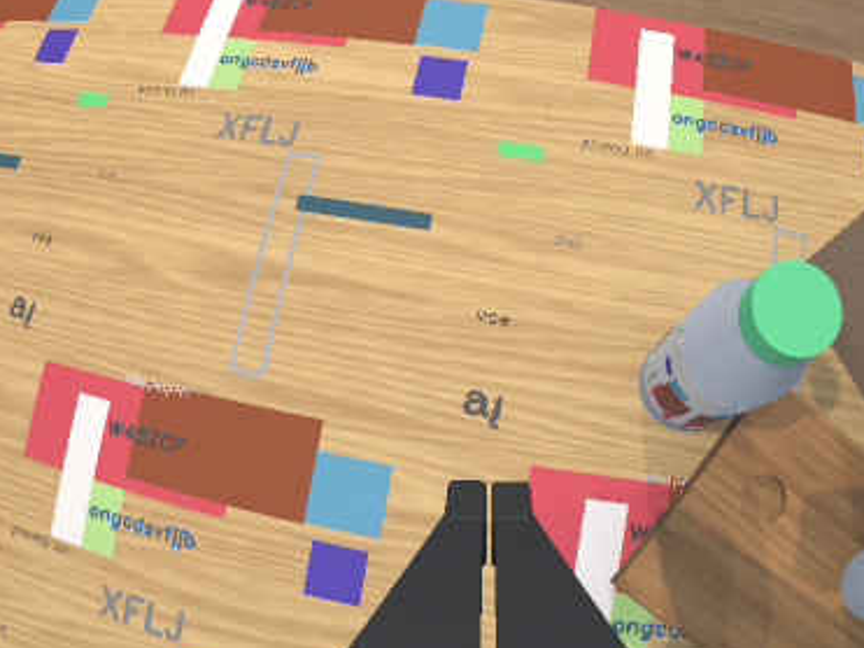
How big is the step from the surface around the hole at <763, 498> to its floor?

0.2 inches

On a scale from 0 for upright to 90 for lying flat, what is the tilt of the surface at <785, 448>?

90°

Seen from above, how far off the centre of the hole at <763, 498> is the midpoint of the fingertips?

4.8 inches

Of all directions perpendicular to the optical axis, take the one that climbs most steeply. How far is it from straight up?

75°

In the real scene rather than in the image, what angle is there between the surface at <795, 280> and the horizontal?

0°

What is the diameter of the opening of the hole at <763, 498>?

0.9 inches

